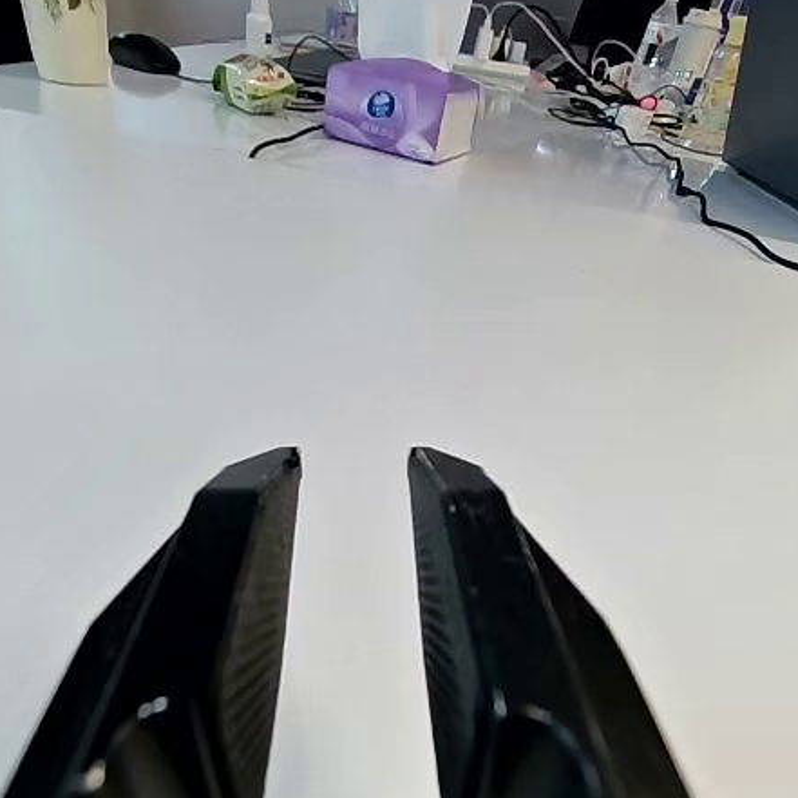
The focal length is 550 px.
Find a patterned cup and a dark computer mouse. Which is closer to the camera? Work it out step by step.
Patterned cup: pixel (66, 2), depth ≈ 49.9 cm
Dark computer mouse: pixel (145, 51), depth ≈ 64.3 cm
Compare the depths: 49.9 < 64.3
Closer to the camera: patterned cup
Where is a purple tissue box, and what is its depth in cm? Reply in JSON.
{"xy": [402, 111], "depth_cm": 46.6}
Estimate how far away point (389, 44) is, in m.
0.497
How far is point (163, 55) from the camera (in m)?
0.644
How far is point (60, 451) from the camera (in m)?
0.163
